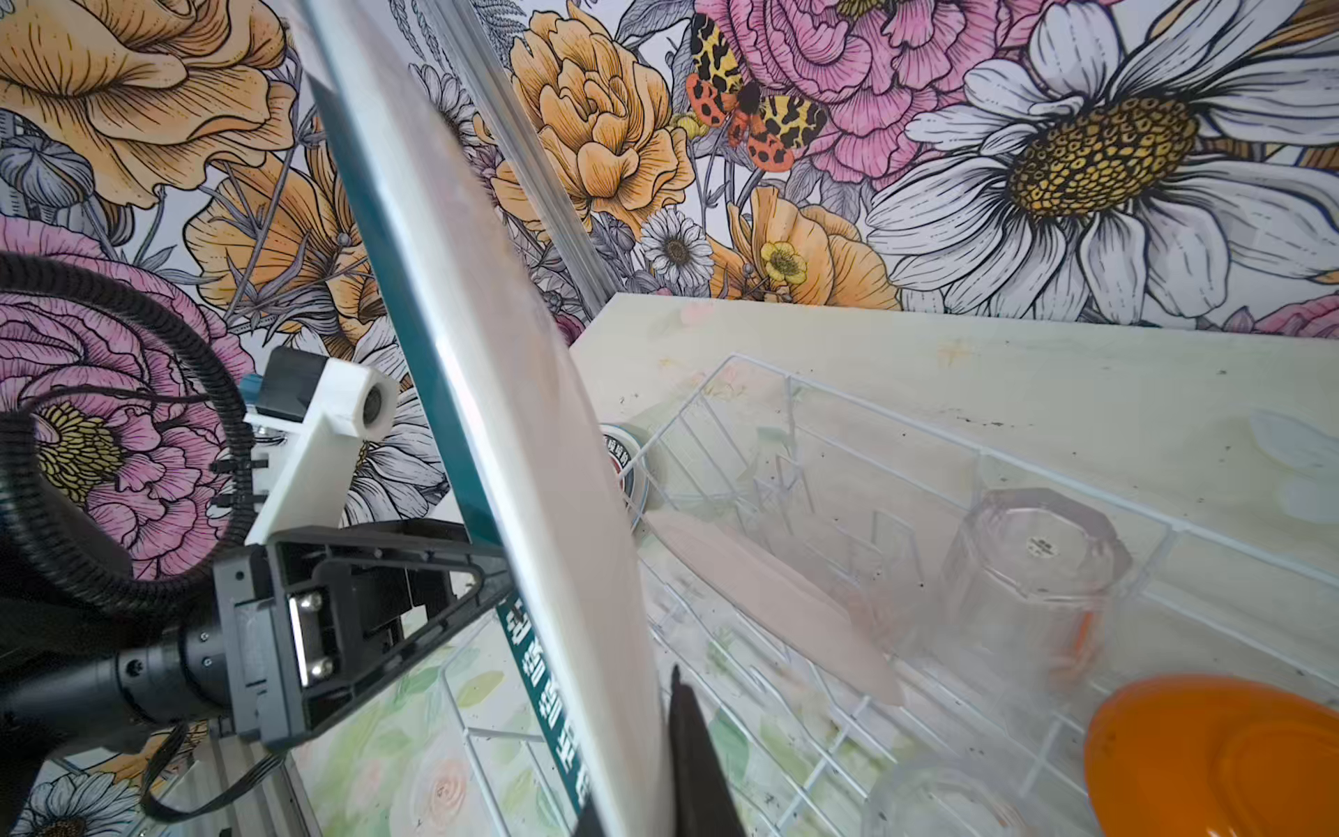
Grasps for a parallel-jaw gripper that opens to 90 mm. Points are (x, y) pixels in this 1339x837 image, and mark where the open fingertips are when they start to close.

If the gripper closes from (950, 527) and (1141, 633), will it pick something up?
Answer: Yes

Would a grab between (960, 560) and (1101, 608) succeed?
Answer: No

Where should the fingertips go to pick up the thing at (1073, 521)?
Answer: [[933, 547], [1141, 626]]

